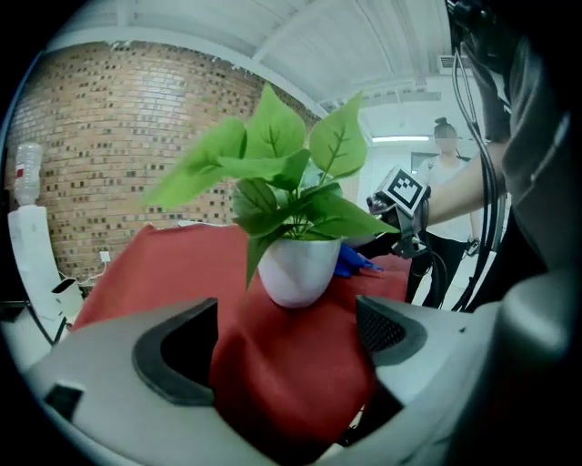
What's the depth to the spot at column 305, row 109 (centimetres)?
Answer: Approximately 202.6 centimetres
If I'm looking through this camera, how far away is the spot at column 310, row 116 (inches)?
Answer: Approximately 84.9 inches
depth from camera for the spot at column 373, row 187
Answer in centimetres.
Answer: Approximately 391.0 centimetres
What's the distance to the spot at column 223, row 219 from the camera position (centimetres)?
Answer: Approximately 152.9 centimetres
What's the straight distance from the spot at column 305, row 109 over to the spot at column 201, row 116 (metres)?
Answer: Approximately 1.810 metres
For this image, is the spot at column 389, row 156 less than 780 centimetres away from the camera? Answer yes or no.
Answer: Yes
